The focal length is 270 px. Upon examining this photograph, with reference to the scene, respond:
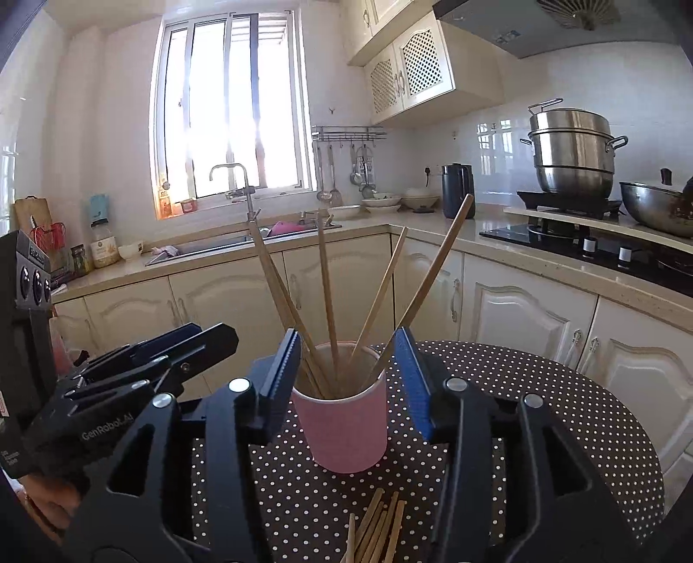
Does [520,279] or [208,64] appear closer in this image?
[520,279]

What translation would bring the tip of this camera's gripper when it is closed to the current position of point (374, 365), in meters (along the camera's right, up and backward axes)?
(0.020, -0.040, -0.066)

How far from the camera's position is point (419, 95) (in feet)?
3.35

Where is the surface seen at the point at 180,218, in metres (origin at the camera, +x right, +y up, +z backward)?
(-0.895, 0.257, -1.211)

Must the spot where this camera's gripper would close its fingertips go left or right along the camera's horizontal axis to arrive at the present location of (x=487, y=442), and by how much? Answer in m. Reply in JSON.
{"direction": "right", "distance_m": 0.033}

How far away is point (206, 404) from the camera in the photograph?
0.207ft

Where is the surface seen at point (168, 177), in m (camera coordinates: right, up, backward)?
(-1.018, 0.505, -1.198)

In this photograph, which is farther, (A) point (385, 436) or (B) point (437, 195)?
(B) point (437, 195)

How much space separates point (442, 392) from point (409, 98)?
135.9 cm

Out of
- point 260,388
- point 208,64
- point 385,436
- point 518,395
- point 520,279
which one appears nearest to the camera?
point 260,388

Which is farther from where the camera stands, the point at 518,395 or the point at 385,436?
the point at 518,395

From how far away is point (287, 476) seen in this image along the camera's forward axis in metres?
0.19

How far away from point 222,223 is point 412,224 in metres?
0.98

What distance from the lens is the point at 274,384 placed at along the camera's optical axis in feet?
0.26

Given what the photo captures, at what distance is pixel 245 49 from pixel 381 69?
34.61 inches

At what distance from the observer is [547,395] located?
23.1cm

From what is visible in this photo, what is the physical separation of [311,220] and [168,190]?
2.724 feet

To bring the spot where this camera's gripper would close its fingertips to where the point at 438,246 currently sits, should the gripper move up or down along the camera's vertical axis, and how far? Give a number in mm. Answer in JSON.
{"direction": "up", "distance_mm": 99}

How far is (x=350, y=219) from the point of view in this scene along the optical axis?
124.5cm

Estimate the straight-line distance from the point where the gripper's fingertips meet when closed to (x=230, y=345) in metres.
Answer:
0.06

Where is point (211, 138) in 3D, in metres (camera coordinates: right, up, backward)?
(-0.788, 0.736, -1.262)

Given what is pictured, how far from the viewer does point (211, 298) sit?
84.1cm

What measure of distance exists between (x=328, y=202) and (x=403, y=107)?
674 millimetres

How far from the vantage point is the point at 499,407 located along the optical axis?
64 mm

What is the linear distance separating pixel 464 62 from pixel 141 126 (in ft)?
5.34

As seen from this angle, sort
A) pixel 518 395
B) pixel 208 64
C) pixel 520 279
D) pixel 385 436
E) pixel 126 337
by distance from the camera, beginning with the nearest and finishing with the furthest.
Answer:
1. pixel 385 436
2. pixel 518 395
3. pixel 520 279
4. pixel 126 337
5. pixel 208 64

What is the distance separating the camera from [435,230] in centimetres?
83.9
